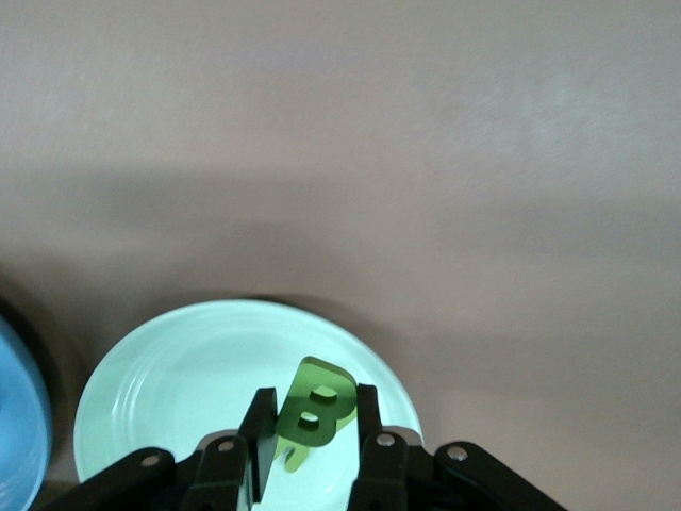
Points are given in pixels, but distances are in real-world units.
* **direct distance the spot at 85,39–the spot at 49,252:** 0.121 m.
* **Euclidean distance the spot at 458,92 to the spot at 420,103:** 0.020 m.
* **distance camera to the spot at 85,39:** 0.214 m.
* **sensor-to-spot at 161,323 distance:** 0.218 m.
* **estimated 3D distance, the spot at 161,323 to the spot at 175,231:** 0.053 m.
